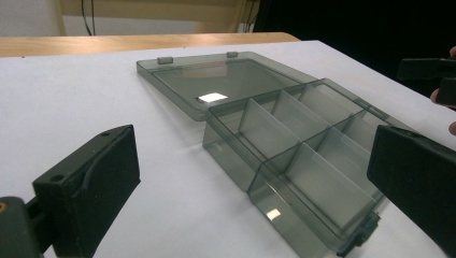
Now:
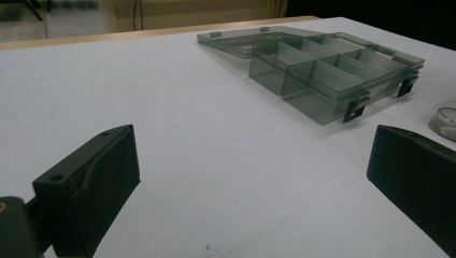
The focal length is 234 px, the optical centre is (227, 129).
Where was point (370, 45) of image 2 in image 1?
[360, 102]
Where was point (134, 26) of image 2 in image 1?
[84, 10]
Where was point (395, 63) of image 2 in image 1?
hidden
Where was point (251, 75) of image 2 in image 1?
[205, 145]
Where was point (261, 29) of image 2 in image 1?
[228, 55]
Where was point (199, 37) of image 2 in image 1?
[139, 66]
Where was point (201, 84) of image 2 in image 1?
hidden
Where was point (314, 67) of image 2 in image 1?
[297, 153]
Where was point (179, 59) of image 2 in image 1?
[100, 106]
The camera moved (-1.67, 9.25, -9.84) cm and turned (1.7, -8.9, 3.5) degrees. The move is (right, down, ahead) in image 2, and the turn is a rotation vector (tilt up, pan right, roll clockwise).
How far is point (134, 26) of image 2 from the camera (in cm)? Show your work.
In image 1: (84, 10)
Lens distortion: small
With the camera's turn undone = (84, 10) rotated by (-1.7, 8.9, -3.5) degrees = (125, 34)
Shift in x = 125 - 134 = -9 px, too small to triangulate
Estimated depth ≈ 143.3 cm
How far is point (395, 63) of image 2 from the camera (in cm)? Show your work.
In image 1: hidden, so can't triangulate
Estimated depth ≈ 28.9 cm
